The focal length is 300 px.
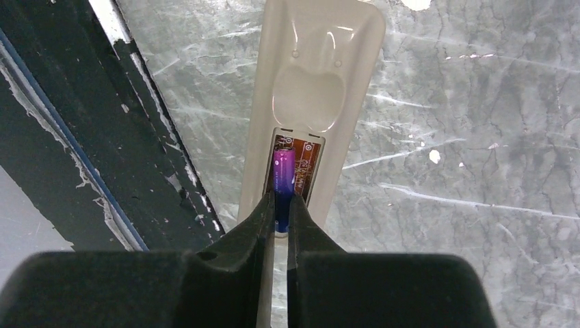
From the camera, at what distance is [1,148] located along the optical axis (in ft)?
0.569

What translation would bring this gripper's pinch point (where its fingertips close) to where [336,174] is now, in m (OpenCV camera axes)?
(0.027, -0.012, 0.009)

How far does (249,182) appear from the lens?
16.9cm

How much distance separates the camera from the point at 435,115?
0.146m

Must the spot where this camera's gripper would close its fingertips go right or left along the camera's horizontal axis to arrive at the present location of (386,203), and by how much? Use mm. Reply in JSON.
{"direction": "right", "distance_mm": 59}

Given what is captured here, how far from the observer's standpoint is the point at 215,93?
0.150 m

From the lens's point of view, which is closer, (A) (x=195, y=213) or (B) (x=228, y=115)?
(B) (x=228, y=115)

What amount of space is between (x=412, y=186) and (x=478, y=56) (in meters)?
0.073

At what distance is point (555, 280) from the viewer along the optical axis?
0.194 metres

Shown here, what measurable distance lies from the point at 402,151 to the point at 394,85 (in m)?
0.036

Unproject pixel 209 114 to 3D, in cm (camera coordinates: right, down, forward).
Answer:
(-4.5, -2.5, 15.6)

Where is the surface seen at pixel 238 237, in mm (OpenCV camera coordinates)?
(-17, 22, 89)

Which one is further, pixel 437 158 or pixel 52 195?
pixel 52 195

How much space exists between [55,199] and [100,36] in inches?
4.56

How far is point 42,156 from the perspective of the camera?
173mm

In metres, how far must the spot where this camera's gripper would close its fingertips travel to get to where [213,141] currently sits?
0.052

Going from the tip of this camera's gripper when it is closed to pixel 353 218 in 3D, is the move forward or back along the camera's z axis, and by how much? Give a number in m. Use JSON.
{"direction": "forward", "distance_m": 0.034}

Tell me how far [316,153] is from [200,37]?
0.077 metres

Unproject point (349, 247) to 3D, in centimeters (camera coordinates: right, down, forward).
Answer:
(3.5, 5.6, 19.5)

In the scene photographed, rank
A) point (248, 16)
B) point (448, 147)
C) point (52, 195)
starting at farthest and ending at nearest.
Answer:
point (52, 195) → point (448, 147) → point (248, 16)

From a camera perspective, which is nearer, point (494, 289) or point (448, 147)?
point (448, 147)

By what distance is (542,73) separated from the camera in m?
0.132

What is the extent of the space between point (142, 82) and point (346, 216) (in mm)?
136

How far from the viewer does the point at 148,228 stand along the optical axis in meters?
0.202

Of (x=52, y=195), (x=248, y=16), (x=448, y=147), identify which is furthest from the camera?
(x=52, y=195)

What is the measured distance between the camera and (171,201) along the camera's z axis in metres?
0.189

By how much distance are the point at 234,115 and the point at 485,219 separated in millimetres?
157
